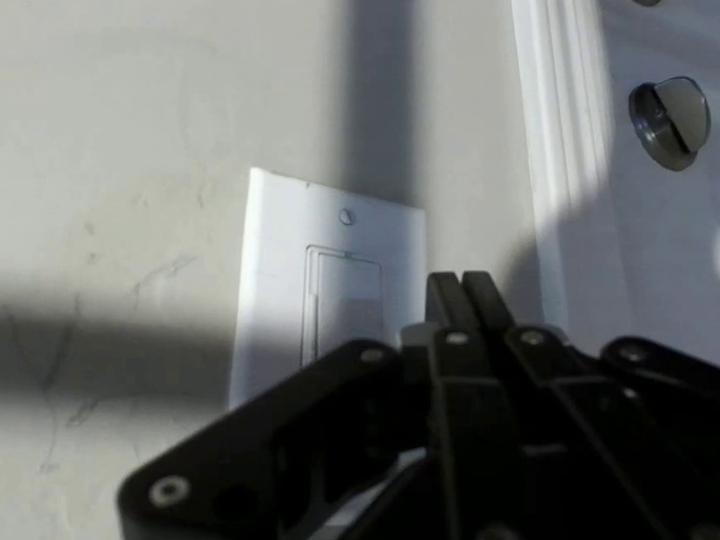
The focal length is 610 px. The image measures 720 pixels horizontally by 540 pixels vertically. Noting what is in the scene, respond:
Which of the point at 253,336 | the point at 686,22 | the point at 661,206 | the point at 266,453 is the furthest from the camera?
the point at 686,22

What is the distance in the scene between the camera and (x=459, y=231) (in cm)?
27.1

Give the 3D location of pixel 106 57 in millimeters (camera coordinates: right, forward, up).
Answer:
(-93, 219, 78)

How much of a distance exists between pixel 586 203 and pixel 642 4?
0.22 metres

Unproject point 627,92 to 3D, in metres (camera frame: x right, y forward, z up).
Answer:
(0.174, 0.396, 0.116)

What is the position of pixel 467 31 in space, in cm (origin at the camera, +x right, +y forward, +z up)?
(5.5, 31.1, 12.3)

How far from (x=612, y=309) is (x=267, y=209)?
182 mm

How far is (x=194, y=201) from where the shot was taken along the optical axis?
0.22 meters

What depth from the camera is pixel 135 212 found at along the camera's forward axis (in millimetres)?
206

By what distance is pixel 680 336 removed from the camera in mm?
346

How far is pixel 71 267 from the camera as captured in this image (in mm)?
192

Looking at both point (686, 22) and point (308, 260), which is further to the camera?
point (686, 22)

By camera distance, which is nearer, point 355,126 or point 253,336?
point 253,336

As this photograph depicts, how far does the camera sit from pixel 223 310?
21.1cm

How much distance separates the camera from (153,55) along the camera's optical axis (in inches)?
8.97

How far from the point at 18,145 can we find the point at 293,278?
0.331ft

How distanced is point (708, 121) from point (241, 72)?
0.31 metres

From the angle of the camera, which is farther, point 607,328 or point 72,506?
point 607,328

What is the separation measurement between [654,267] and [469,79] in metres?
0.15

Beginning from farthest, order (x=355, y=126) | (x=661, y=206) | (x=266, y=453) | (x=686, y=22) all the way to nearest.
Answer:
(x=686, y=22) → (x=661, y=206) → (x=355, y=126) → (x=266, y=453)

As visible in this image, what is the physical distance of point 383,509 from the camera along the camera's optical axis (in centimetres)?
8.6

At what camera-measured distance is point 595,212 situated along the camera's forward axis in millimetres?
313

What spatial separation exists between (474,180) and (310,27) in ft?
0.33
